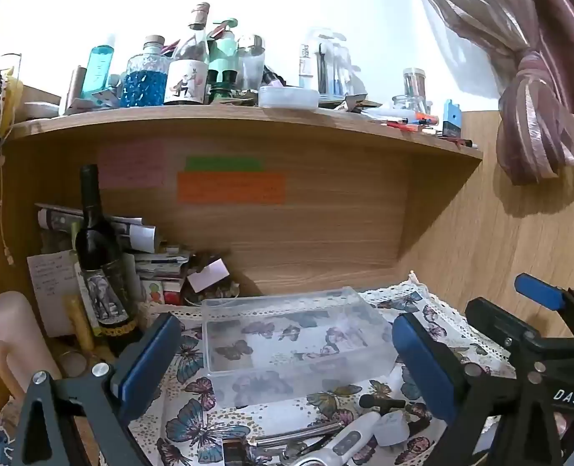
Depth of the spot at pixel x=198, y=268 minus depth of the translucent cap near x=391, y=429? 8.8 in
Which is the far one, the metal rod near x=300, y=434 or the spot at pixel x=203, y=140? the spot at pixel x=203, y=140
Okay, the dark wine bottle near x=100, y=257 versus the butterfly cloth near x=195, y=423: which one's closer to the camera? the butterfly cloth
how far is it the translucent cap near x=391, y=429 to the spot at pixel x=437, y=423 3.3 in
What's the depth of the spot at pixel x=315, y=296 in this frame? 16.8 in
Estimate the camera's range to the spot at pixel x=145, y=59. 9.0 in
depth of the spot at pixel x=437, y=423 8.5 in
Estimate the distance between the camera and the spot at pixel x=494, y=245. 13.6 in
